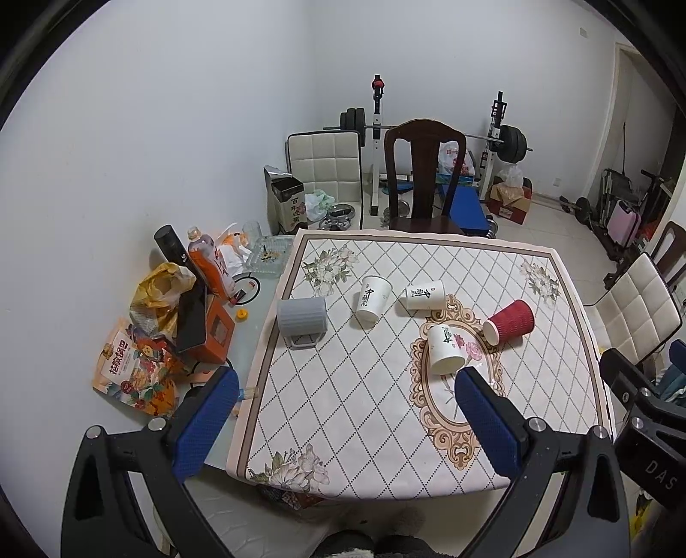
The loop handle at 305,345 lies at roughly 584 millimeters from the camera.
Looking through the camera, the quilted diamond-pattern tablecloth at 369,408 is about 487 millimeters away.
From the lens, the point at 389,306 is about 638 millimeters away.
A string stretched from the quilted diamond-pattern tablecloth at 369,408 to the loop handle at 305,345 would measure 201 millimeters.
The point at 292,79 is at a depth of 1236 millimeters.
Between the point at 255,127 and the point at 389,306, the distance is 961 millimeters.
